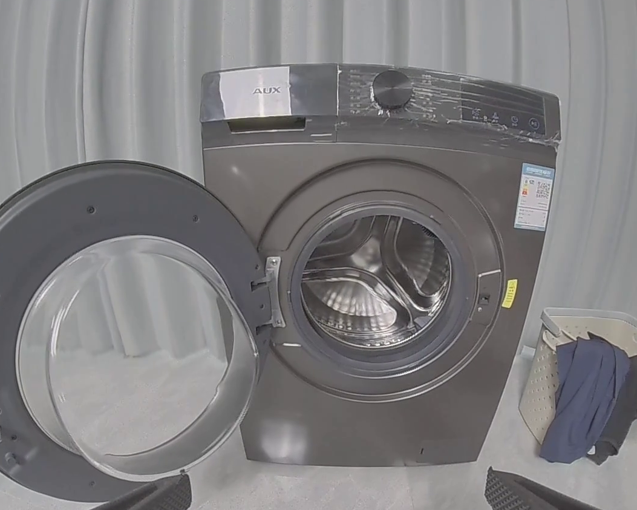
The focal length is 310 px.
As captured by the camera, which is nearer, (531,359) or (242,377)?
(242,377)

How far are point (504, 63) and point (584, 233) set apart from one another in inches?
26.57

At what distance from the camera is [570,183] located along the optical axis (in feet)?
3.242

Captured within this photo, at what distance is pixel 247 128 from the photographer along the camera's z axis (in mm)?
484

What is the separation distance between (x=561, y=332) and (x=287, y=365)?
678 millimetres

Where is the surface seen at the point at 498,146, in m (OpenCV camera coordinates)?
(0.281, -0.184, 0.458)

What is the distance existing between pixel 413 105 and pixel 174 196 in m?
0.358

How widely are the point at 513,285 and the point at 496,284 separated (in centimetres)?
3.2

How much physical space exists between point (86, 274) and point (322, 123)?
0.372 meters

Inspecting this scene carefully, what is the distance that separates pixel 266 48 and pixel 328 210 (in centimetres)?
71.6

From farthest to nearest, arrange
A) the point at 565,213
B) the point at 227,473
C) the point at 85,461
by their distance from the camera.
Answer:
the point at 565,213
the point at 227,473
the point at 85,461

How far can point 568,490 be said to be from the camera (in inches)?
19.69

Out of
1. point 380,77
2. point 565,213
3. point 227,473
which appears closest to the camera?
point 380,77

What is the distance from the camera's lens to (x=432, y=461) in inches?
24.56

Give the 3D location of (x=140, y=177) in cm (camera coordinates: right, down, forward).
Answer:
(-19.8, -9.3, 33.0)

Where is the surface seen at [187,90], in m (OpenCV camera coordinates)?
(-0.409, -0.531, 0.926)

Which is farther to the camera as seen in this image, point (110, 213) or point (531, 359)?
point (531, 359)

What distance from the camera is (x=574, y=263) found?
1.007 metres

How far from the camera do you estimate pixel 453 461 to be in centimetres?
62.1

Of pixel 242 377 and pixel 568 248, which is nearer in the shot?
pixel 242 377

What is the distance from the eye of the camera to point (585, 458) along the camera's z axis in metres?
0.579

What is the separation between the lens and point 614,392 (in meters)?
0.484

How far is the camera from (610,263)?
3.278 feet
